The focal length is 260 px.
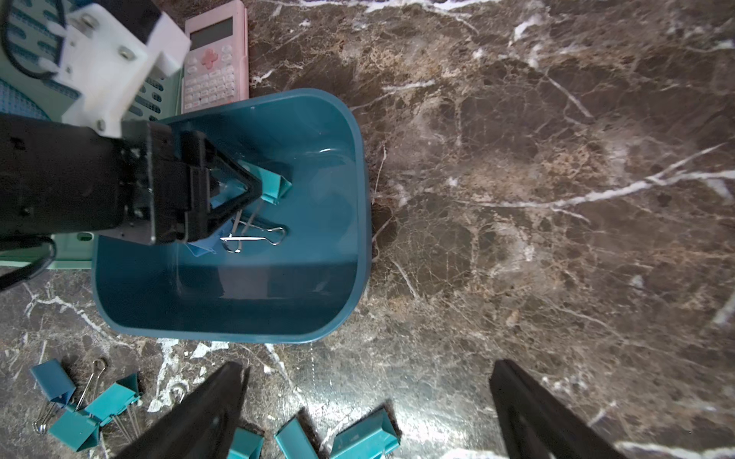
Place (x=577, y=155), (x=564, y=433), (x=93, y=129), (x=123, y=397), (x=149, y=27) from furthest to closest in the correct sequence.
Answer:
1. (x=123, y=397)
2. (x=577, y=155)
3. (x=149, y=27)
4. (x=93, y=129)
5. (x=564, y=433)

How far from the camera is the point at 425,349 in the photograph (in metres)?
0.21

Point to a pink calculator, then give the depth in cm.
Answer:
(215,60), 28.2 cm

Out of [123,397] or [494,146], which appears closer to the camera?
[494,146]

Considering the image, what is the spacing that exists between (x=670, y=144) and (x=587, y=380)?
16.5 cm

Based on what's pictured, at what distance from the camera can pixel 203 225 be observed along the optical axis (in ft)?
0.54

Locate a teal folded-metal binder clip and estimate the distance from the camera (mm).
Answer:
(276,185), 237 mm

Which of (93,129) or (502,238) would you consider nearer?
(93,129)

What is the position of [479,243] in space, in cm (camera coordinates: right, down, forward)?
(9.2, 1.0, 20.5)

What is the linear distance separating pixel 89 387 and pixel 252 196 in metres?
0.31

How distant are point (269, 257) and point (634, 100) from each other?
0.32 m

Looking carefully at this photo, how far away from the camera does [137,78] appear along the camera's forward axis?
154mm

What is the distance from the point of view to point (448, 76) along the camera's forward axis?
8.89 inches

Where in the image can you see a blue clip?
(223,230)

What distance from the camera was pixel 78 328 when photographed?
0.31 metres

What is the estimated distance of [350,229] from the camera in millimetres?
231

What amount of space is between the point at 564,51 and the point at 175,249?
0.40 meters

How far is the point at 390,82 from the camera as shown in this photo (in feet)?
0.78

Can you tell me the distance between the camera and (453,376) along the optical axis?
20.1 cm

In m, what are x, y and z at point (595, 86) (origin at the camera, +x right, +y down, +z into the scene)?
(0.176, -0.102, 0.196)
